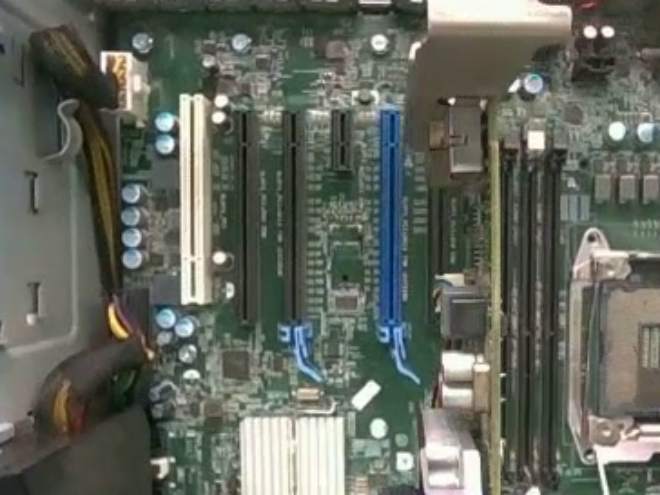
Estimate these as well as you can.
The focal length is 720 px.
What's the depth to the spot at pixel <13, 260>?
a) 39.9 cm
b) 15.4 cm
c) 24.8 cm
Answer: c
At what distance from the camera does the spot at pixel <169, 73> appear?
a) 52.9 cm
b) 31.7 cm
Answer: b
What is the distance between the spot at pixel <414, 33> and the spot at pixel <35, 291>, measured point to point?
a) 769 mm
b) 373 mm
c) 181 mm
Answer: c
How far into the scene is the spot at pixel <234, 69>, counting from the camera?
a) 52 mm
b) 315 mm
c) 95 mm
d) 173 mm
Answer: b
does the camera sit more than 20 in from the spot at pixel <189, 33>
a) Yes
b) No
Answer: b
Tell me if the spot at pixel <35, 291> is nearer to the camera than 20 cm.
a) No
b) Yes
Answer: a
